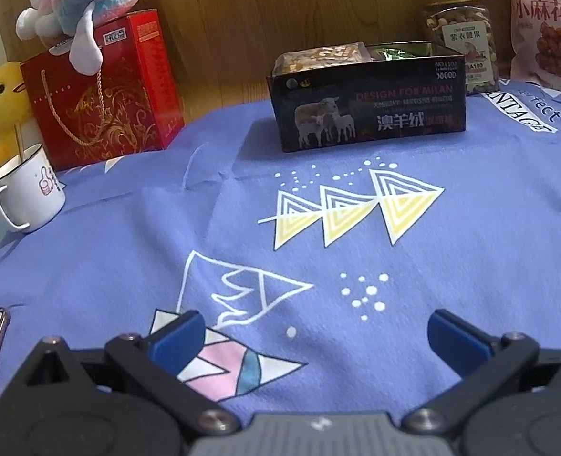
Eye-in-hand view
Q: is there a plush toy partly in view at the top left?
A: Yes, there is
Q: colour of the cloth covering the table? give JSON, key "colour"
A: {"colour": "blue"}
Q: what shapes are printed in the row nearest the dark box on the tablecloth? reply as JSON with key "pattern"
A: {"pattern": "striped triangles"}
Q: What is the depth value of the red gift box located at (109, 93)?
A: About 42.0 centimeters.
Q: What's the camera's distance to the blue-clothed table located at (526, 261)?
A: About 19.0 centimeters.
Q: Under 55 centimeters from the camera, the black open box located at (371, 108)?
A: Yes.
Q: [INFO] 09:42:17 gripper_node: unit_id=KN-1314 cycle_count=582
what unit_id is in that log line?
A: KN-1314
